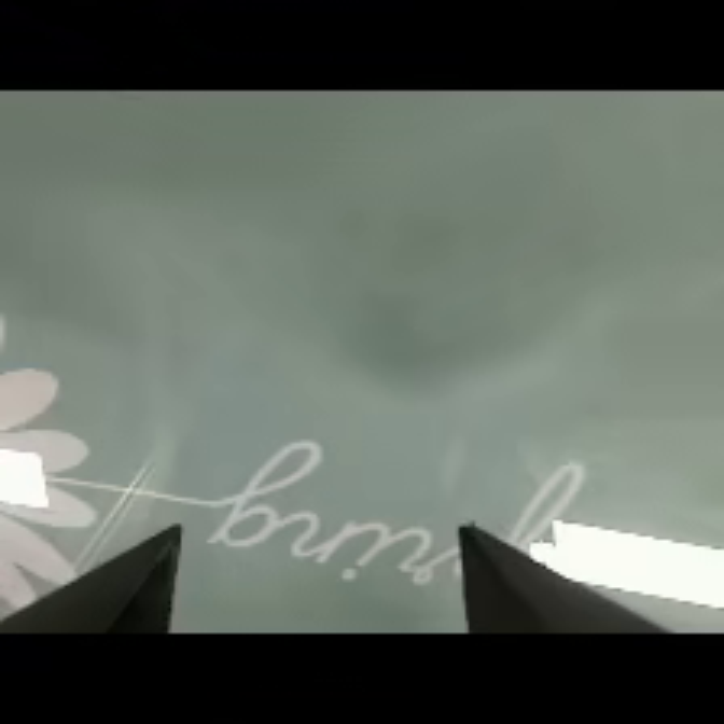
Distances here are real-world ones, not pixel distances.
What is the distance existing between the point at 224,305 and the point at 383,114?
6.0 cm

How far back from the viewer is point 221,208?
178mm

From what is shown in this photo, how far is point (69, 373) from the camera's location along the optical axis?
0.204 metres

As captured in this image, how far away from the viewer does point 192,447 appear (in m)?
0.210

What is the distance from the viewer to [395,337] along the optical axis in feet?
0.613

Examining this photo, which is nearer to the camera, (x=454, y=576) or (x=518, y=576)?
(x=518, y=576)

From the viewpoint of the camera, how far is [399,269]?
0.179 meters

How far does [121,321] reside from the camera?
19.4 centimetres

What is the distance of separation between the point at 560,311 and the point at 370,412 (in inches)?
2.13

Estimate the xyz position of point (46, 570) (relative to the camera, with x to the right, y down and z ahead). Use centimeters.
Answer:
(-8.7, 5.5, 24.1)

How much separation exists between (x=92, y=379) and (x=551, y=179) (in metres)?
0.128

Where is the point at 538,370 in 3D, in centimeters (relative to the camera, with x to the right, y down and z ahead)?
(5.6, -0.8, 18.6)

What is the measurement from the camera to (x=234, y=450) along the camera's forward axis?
20.9cm

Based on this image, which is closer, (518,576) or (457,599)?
(518,576)

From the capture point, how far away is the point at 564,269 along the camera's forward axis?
0.174 metres

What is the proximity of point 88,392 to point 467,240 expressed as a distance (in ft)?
0.359

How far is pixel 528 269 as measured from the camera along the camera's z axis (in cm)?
17.5

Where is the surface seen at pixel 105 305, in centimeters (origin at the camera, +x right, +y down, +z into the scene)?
(-5.4, -2.5, 19.3)

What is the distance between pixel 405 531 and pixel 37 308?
0.390ft

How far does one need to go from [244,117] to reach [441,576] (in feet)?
0.455
